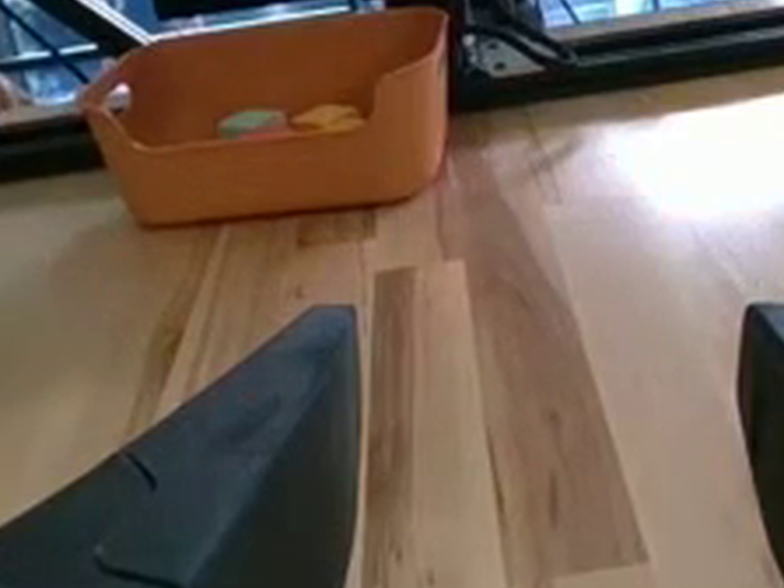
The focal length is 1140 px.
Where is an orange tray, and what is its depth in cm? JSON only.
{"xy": [176, 68], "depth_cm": 72.1}
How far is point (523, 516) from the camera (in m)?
0.369
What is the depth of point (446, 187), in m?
0.643
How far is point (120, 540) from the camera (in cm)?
6.4
